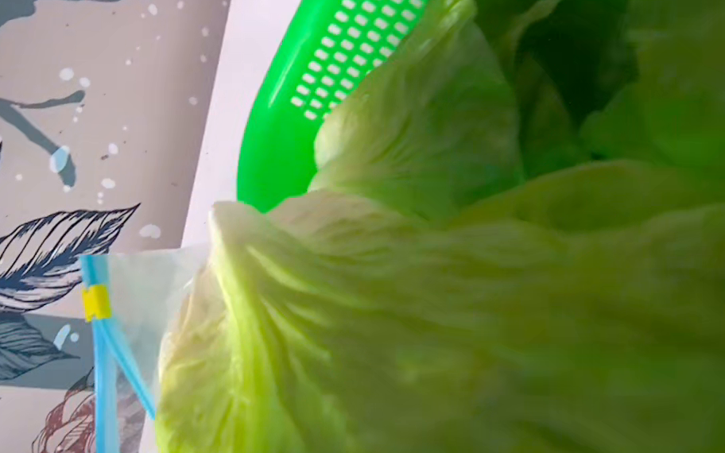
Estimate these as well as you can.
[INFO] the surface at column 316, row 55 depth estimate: 13.0 inches
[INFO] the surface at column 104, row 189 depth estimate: 23.5 inches
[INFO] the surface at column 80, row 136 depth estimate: 22.5 inches
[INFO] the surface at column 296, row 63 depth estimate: 13.0 inches
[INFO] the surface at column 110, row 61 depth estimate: 23.2 inches
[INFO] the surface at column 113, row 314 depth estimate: 8.4 inches
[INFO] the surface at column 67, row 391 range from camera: 23.0 inches
